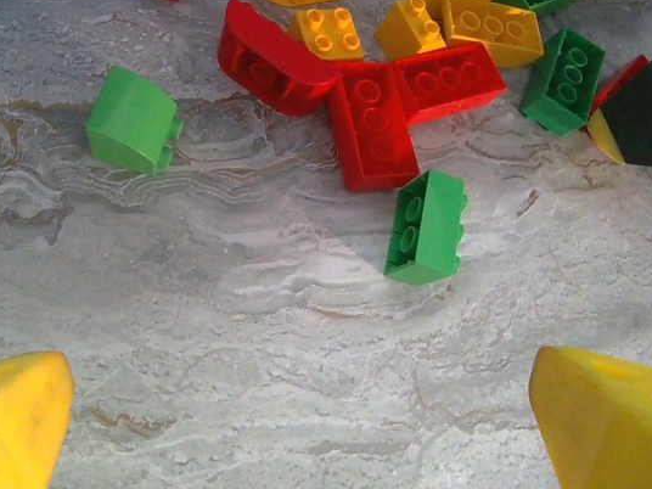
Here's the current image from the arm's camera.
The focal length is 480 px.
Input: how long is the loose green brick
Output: 5.4 cm.
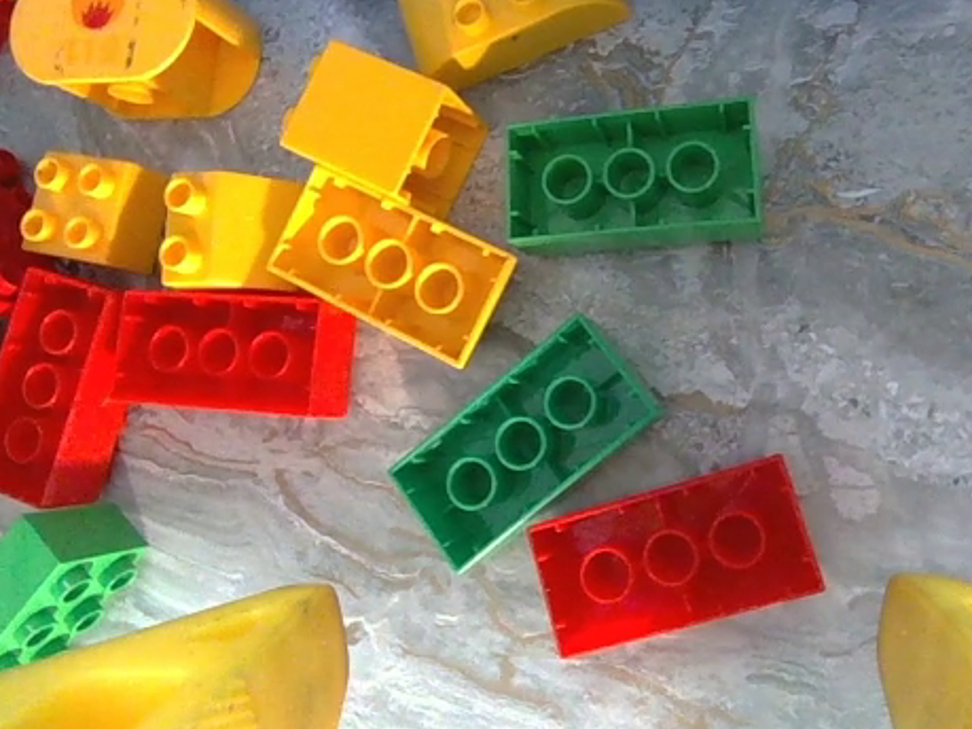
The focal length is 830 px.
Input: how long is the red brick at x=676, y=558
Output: 6.3 cm.
